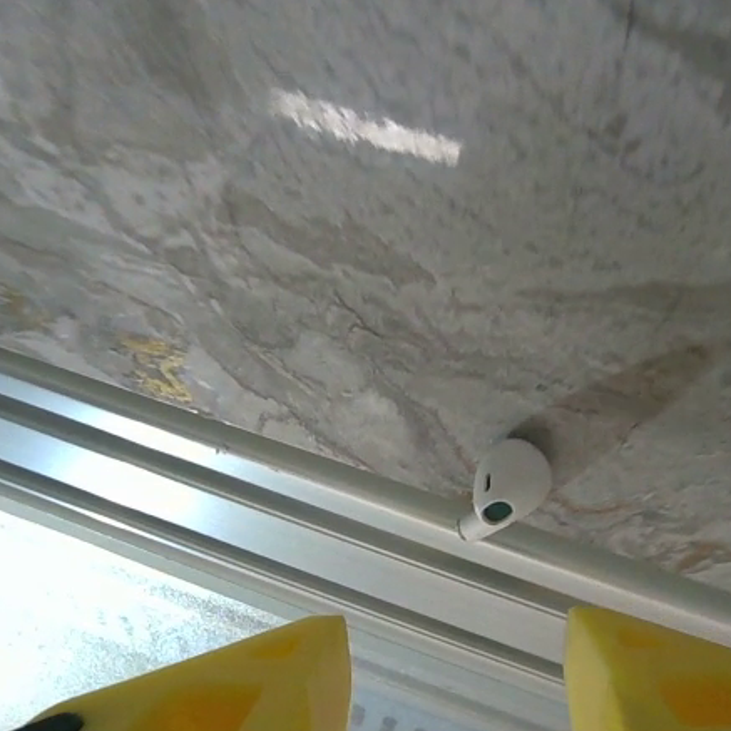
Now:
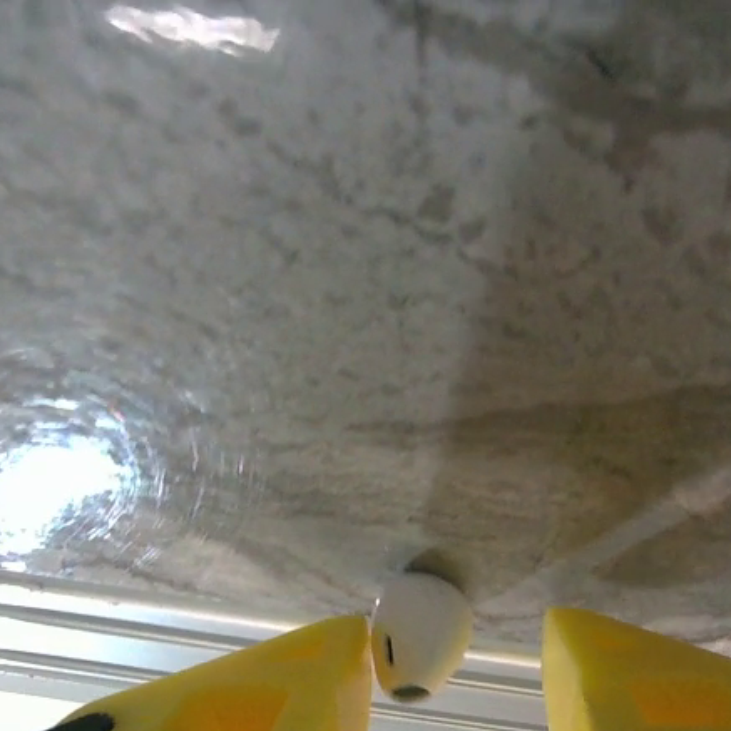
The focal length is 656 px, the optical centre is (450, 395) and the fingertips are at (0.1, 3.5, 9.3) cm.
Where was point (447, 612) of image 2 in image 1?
[533, 486]
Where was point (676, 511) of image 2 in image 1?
out of view
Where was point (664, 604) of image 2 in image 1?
[715, 502]
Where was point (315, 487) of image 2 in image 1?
[478, 348]
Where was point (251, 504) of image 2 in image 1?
[426, 361]
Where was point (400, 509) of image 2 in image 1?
[534, 375]
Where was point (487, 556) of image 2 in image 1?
[586, 433]
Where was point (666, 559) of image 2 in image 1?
[721, 448]
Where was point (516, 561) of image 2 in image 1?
[607, 440]
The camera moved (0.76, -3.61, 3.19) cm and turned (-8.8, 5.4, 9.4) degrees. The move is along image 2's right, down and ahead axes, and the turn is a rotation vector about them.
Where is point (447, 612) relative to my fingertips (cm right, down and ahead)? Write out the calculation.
In image 1: (533, 486)
Lens distortion: small
Corrected for the turn = (533, 486) rotated by (8.8, -5.4, -9.4) degrees = (476, 375)
Shift in y = 375 − 612 = -237 px
Pixels from centre = 375 − 395 = -20 px
Depth = (focal length × move down − pixels from centre × move ahead) ÷ shift = (656 × (-3.61) − (-20) × 3.19) ÷ (-237) = (-2368.16 − (-63.8)) ÷ (-237) = -2304.36 ÷ (-237) = 9.7 cm
Right of the camera = (x − centre x) × depth ÷ focal length = (447 − 450) × 9.7 ÷ 656 = 0.0 cm
Down from the camera = (y − centre y) × depth ÷ focal length = (612 − 395) × 9.7 ÷ 656 = 3.2 cm
From the fingertips = (right, down, depth) − fingertips = (0.0, 3.2, 9.7) − (0.1, 3.5, 9.3) = (-0.1, -0.3, 0.4) cm
Would the fingertips close on that exact spot? maybe
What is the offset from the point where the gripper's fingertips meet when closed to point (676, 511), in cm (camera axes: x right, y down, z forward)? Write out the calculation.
In image 1: out of view, so can't triangulate
Estimated depth ≈ 7.5 cm
Right of the camera = (x − centre x) × depth ÷ focal length = (676 − 450) × 7.5 ÷ 656 = 2.6 cm
Down from the camera = (y − centre y) × depth ÷ focal length = (511 − 395) × 7.5 ÷ 656 = 1.3 cm
From the fingertips = (right, down, depth) − fingertips = (2.6, 1.3, 7.5) − (0.1, 3.5, 9.3) = (2.5, -2.2, -1.8) cm
Would the fingertips close on that exact spot? no
